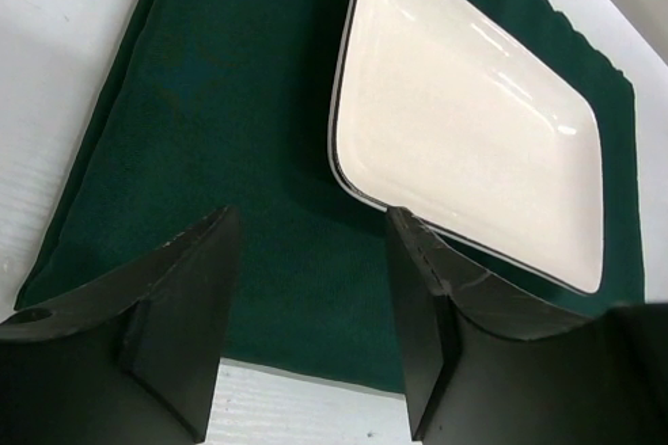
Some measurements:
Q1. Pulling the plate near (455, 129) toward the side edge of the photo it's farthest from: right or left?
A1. left

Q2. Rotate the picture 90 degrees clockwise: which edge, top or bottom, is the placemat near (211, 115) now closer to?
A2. top

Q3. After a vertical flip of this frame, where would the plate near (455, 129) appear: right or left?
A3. right

